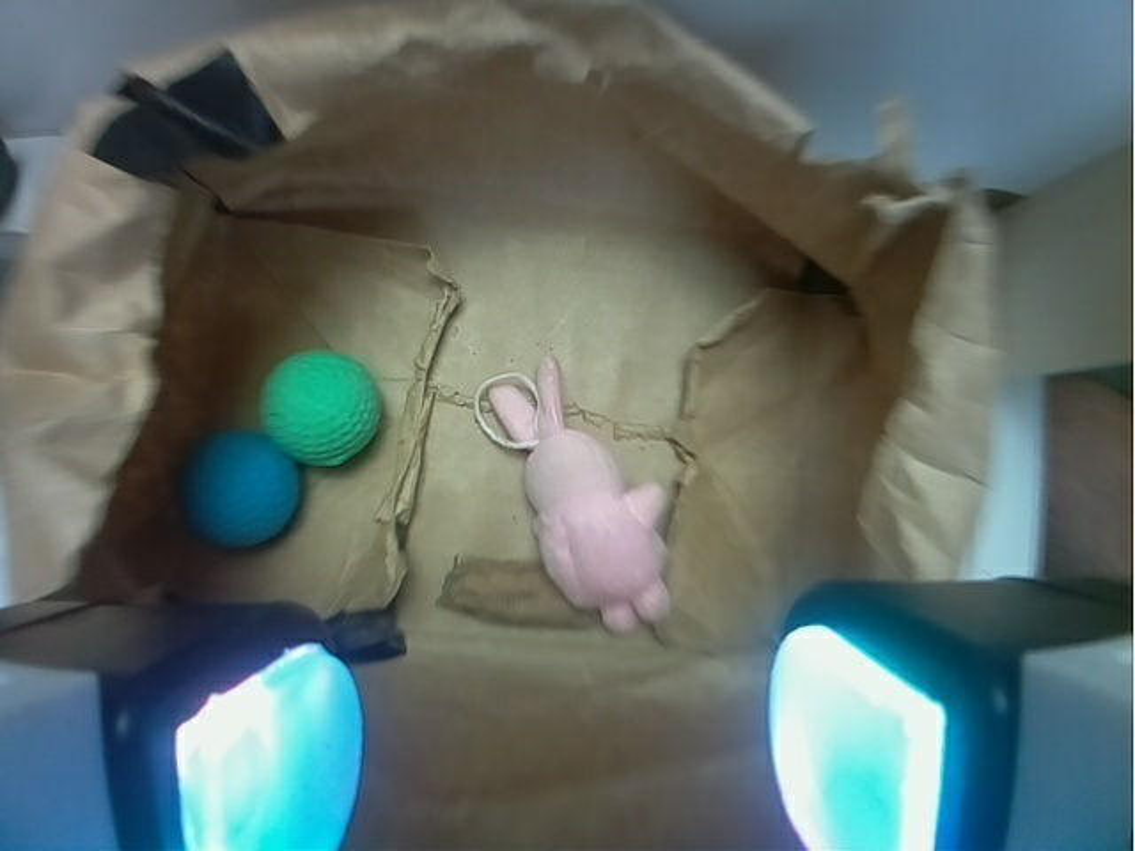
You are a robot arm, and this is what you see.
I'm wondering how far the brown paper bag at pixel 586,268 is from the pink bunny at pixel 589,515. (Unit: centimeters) I'd say 10 cm.
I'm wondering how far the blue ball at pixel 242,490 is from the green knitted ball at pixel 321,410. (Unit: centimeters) I'd say 4 cm.
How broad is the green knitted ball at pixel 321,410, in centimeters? 4 cm or so.
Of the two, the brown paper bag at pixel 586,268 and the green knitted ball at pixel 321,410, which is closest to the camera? The green knitted ball is in front.
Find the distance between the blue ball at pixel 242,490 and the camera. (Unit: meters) I'd estimate 0.19 m.
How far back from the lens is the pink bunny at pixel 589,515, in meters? About 0.20 m from the camera.
